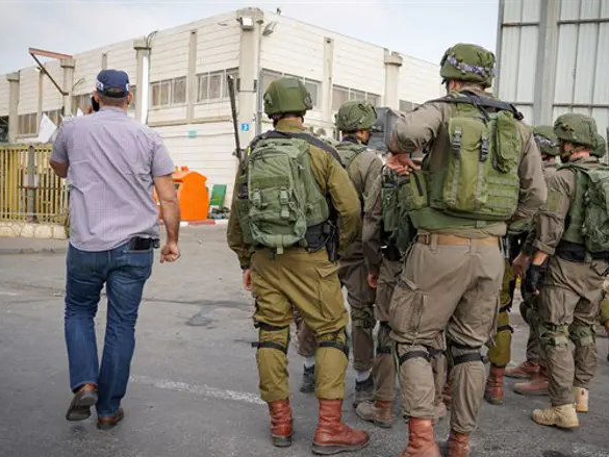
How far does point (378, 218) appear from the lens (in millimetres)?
4273

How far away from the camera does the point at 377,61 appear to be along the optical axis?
99.9ft

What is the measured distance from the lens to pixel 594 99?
9.62 m

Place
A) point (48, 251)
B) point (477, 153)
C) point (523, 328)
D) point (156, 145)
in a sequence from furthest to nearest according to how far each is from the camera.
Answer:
point (48, 251), point (523, 328), point (156, 145), point (477, 153)

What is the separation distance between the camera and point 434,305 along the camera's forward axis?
3448mm

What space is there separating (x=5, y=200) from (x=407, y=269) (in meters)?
14.0

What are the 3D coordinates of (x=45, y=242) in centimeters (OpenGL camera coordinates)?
(-571, -30, -1442)

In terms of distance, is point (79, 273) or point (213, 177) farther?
point (213, 177)

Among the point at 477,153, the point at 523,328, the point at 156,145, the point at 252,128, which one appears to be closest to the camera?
the point at 477,153

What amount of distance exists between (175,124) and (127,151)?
26079 millimetres

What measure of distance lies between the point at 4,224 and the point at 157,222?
41.4 feet

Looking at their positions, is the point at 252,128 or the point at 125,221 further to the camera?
the point at 252,128

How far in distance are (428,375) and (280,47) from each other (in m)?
23.8

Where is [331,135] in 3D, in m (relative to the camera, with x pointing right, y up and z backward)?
(1.27, 4.32, -29.94)

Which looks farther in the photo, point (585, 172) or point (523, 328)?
point (523, 328)

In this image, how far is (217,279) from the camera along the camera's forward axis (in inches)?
410

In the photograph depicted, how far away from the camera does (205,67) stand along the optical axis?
2703 centimetres

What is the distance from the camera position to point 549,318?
4.41 m

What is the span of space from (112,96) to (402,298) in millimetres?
2100

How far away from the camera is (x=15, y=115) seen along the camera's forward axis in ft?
132

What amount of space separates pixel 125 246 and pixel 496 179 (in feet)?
7.08

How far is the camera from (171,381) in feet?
16.0

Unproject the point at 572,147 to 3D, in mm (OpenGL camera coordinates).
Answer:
(1951, 592, -4619)
